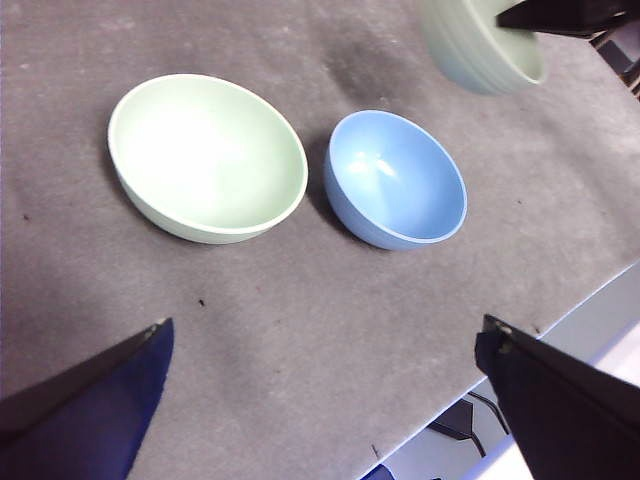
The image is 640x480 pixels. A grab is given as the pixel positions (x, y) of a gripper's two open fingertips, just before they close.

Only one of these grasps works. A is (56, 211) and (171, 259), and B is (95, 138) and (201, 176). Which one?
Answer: B

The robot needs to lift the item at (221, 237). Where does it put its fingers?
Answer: [[71, 160], [205, 192]]

